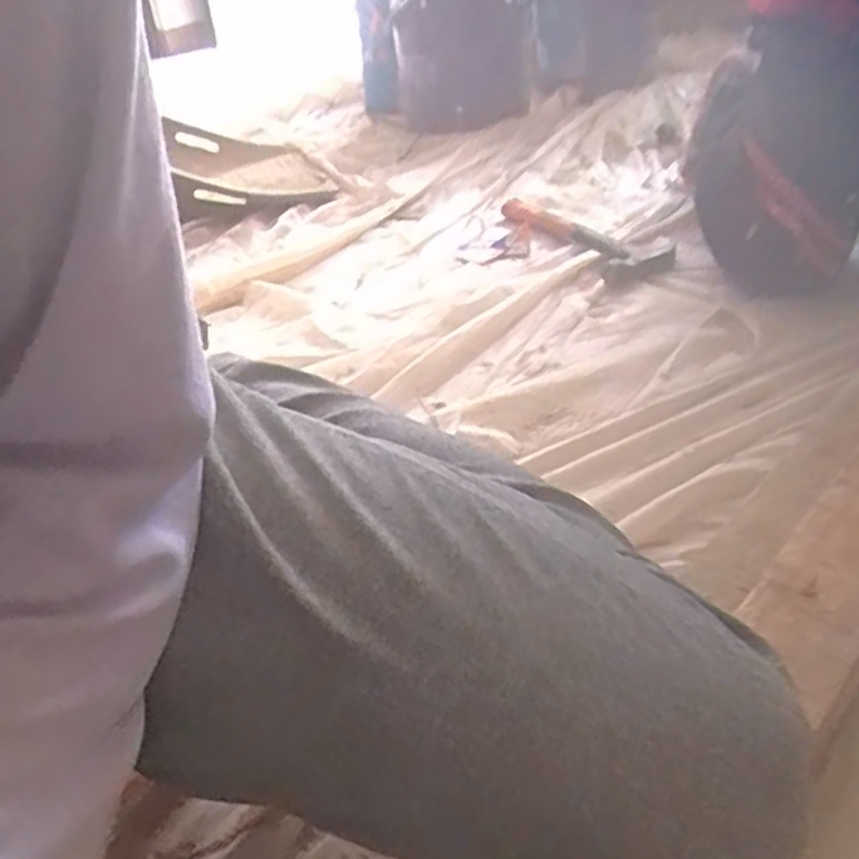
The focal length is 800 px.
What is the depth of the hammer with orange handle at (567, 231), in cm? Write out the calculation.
Edge pixels: (501, 214), (674, 262)
Real size ≈ 24.5 cm
Size in the image = √((674 - 501)² + (262 - 214)²) = 180 px
Depth = focal length · real size / size in the image = 800 · 24.5 / 180 = 108.9 cm
